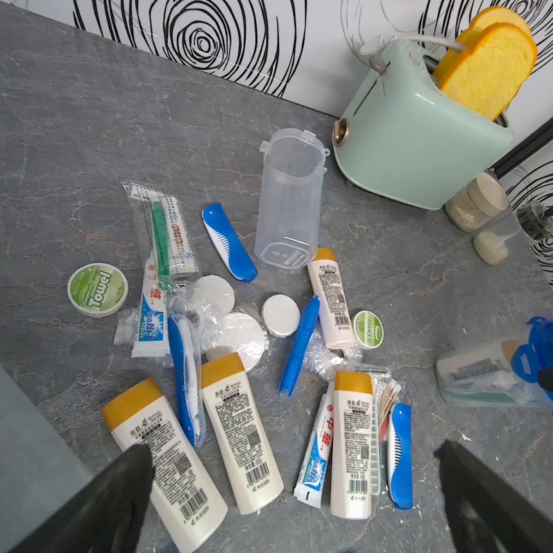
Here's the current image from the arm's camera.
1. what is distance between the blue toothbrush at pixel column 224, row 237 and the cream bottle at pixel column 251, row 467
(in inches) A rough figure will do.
about 9 in
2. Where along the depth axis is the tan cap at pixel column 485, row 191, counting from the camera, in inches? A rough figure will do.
about 22 in
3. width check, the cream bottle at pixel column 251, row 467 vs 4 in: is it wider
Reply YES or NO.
NO
